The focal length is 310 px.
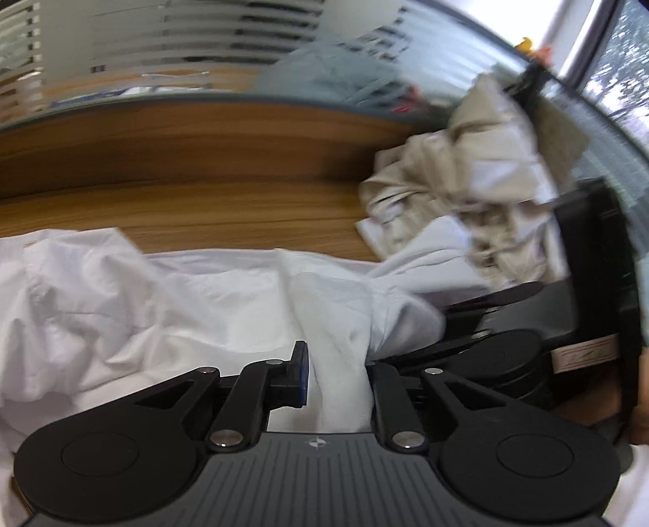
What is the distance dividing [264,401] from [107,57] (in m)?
0.463

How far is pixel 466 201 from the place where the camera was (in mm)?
419

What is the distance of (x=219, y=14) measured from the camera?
0.948ft

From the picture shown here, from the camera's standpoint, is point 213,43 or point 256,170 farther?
point 256,170

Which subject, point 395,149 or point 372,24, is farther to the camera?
point 395,149

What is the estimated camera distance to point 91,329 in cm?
22.7

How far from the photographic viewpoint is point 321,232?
452 millimetres

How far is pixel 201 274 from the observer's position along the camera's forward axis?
1.123ft

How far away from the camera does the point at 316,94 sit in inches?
16.95

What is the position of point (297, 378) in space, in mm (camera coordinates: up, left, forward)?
(-36, 8, 94)

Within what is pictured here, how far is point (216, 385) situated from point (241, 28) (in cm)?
41.9

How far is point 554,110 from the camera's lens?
1.385ft

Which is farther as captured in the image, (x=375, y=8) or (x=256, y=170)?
(x=256, y=170)

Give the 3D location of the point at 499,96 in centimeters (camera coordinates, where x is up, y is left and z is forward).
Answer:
(28.6, -29.6, 41.7)

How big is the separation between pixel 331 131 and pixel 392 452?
487 mm

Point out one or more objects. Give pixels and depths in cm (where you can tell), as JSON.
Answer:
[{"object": "striped glass partition", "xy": [201, 45]}, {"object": "crumpled white shirt", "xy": [160, 302], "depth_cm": 28.5}, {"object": "wooden desk", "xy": [201, 212], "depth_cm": 42.4}]

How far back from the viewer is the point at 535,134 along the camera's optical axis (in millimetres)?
480

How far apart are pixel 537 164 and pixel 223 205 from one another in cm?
48.8
